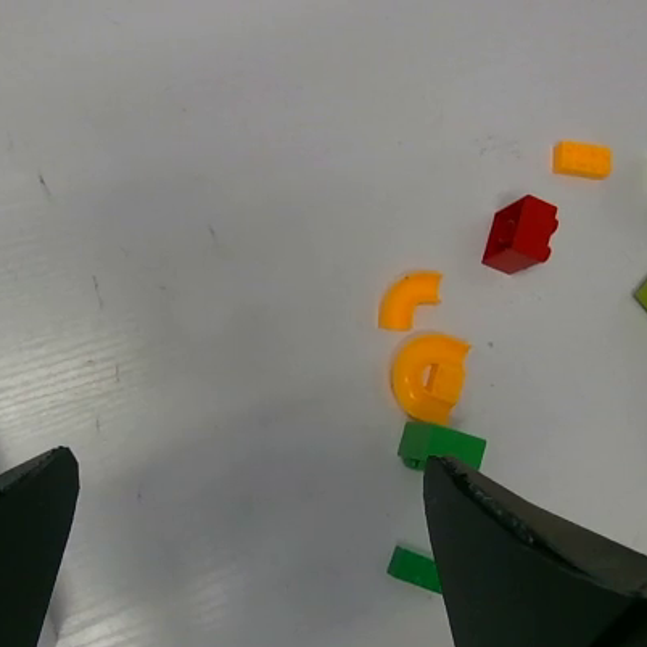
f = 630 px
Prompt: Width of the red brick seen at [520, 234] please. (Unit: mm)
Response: 32

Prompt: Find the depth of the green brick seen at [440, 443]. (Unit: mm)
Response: 309

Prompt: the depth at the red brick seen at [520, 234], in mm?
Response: 324

